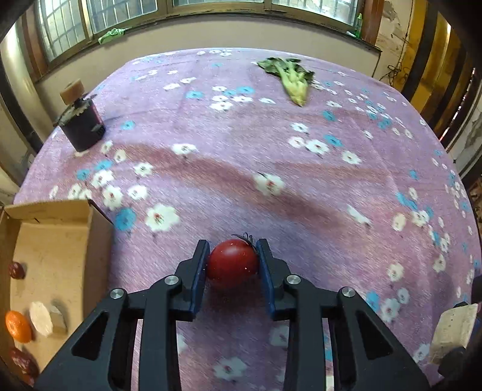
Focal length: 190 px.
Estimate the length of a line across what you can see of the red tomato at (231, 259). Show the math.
Actual size ≈ 2.7 cm
Endpoints: (220, 242), (245, 280)
Apparent size = sqrt((245 - 220)^2 + (280 - 242)^2) = 45 px
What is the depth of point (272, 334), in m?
0.096
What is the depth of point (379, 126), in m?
0.222
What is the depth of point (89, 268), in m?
0.087
